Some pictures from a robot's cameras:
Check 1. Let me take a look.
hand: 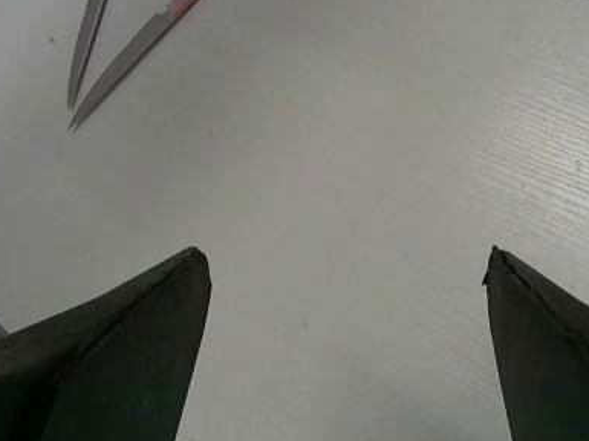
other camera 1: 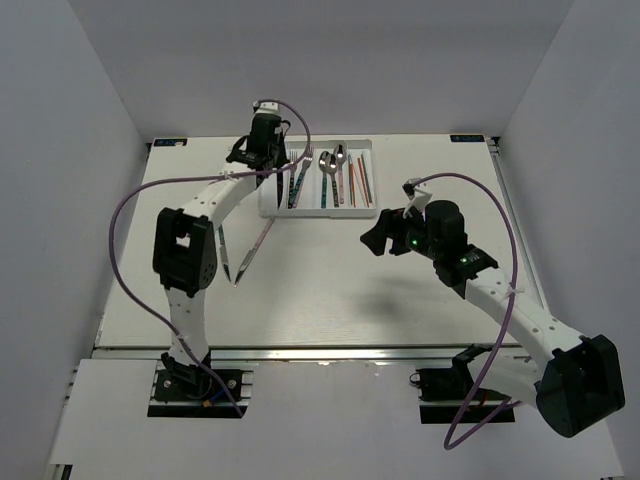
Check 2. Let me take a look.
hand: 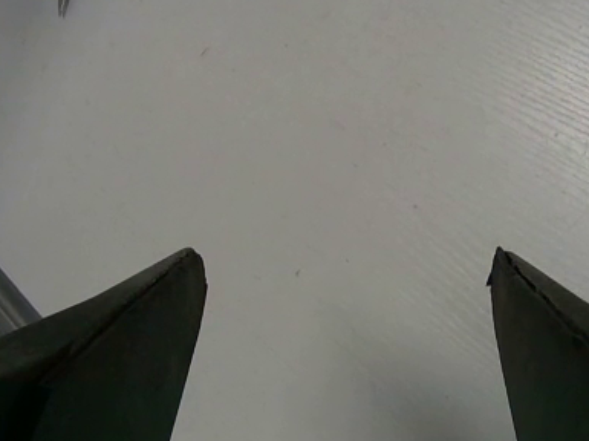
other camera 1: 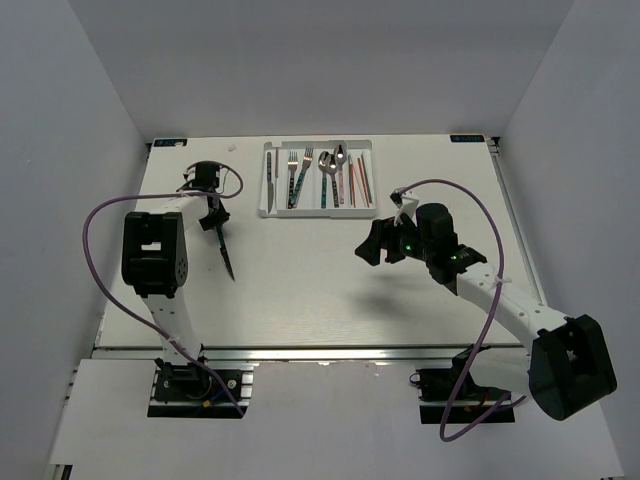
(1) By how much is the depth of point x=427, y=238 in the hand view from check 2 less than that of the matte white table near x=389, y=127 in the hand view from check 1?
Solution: 63 mm
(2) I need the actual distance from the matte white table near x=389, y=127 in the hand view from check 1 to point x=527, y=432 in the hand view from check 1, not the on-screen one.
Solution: 247 mm
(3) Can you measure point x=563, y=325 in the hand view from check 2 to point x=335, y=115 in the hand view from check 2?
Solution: 228 mm
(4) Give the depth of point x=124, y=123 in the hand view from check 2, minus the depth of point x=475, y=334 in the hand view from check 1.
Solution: 95 mm
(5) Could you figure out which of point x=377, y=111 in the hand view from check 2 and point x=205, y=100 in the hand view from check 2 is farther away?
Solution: point x=205, y=100 in the hand view from check 2
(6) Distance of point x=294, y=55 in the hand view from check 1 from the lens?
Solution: 381 mm
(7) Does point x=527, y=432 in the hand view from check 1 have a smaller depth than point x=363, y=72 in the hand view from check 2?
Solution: yes
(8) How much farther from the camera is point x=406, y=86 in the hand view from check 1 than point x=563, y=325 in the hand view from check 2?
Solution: 245 mm
